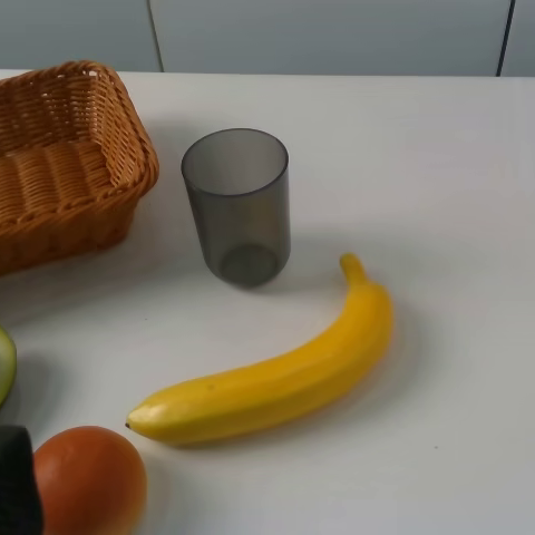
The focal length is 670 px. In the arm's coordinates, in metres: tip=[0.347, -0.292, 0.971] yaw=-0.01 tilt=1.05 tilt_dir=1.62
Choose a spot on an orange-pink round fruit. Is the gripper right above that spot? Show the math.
Orange-pink round fruit: at (87, 482)
Spot straight below the gripper: below the image
Gap right in the image ≈ -0.120 m
Gap up in the image ≈ 0.077 m
Image right, in the arm's axes = (cos(yaw), sin(yaw)) = (cos(-0.01), sin(-0.01)) = (1.000, -0.010)
Image up, in the arm's axes = (-sin(yaw), cos(yaw)) = (0.010, 1.000)
Move = gap right * image right + gap up * image up = -0.120 * (1.000, -0.010) + 0.077 * (0.010, 1.000) = (-0.119, 0.078) m
Target = tip + move = (0.347, -0.292) + (-0.119, 0.078) = (0.228, -0.214) m
Length of the move = sqrt((-0.119)^2 + 0.078^2) = 0.142 m
Lined up (within 0.02 m)? 0.142 >= 0.02, so no
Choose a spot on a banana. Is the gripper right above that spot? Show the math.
Banana: at (275, 378)
Spot straight below the gripper: below the image
Gap right in the image ≈ -0.025 m
Gap up in the image ≈ 0.143 m
Image right, in the arm's axes = (cos(yaw), sin(yaw)) = (cos(-0.01), sin(-0.01)) = (1.000, -0.010)
Image up, in the arm's axes = (-sin(yaw), cos(yaw)) = (0.010, 1.000)
Move = gap right * image right + gap up * image up = -0.025 * (1.000, -0.010) + 0.143 * (0.010, 1.000) = (-0.024, 0.143) m
Target = tip + move = (0.347, -0.292) + (-0.024, 0.143) = (0.323, -0.149) m
Length of the move = sqrt((-0.024)^2 + 0.143^2) = 0.145 m
Lined up (within 0.02 m)? 0.145 >= 0.02, so no
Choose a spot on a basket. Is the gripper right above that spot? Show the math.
Basket: at (31, 240)
Spot straight below the gripper: below the image
Gap right in the image ≈ -0.194 m
Gap up in the image ≈ 0.254 m
Image right, in the arm's axes = (cos(yaw), sin(yaw)) = (cos(-0.01), sin(-0.01)) = (1.000, -0.010)
Image up, in the arm's axes = (-sin(yaw), cos(yaw)) = (0.010, 1.000)
Move = gap right * image right + gap up * image up = -0.194 * (1.000, -0.010) + 0.254 * (0.010, 1.000) = (-0.191, 0.256) m
Target = tip + move = (0.347, -0.292) + (-0.191, 0.256) = (0.156, -0.036) m
Length of the move = sqrt((-0.191)^2 + 0.256^2) = 0.319 m
Lined up (within 0.02 m)? 0.319 >= 0.02, so no
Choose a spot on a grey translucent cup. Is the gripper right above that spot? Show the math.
Grey translucent cup: at (237, 205)
Spot straight below the gripper: below the image
Gap right in the image ≈ -0.043 m
Gap up in the image ≈ 0.237 m
Image right, in the arm's axes = (cos(yaw), sin(yaw)) = (cos(-0.01), sin(-0.01)) = (1.000, -0.010)
Image up, in the arm's axes = (-sin(yaw), cos(yaw)) = (0.010, 1.000)
Move = gap right * image right + gap up * image up = -0.043 * (1.000, -0.010) + 0.237 * (0.010, 1.000) = (-0.041, 0.237) m
Target = tip + move = (0.347, -0.292) + (-0.041, 0.237) = (0.306, -0.055) m
Length of the move = sqrt((-0.041)^2 + 0.237^2) = 0.241 m
Lined up (within 0.02 m)? 0.241 >= 0.02, so no
